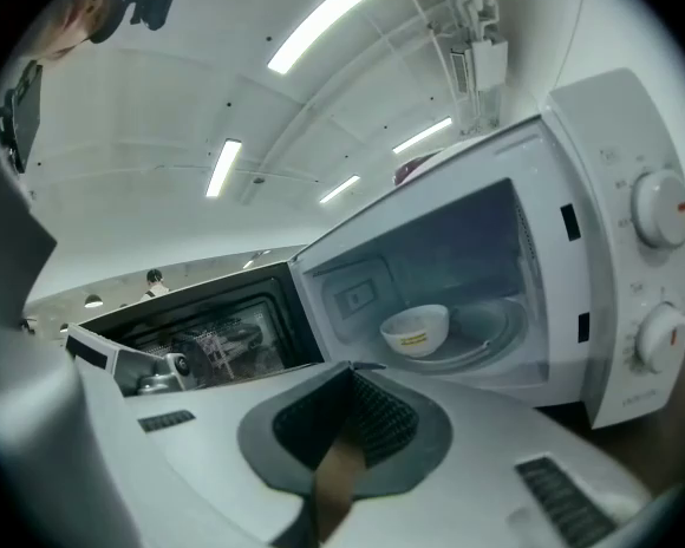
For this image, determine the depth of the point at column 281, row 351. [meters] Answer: 0.262
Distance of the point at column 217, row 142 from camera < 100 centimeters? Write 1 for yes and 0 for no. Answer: 0
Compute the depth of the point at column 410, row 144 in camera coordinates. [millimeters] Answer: 2816
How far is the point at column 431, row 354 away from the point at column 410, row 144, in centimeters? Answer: 384.0
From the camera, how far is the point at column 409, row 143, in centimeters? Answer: 279.1
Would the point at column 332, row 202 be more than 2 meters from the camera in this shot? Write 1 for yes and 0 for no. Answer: 1
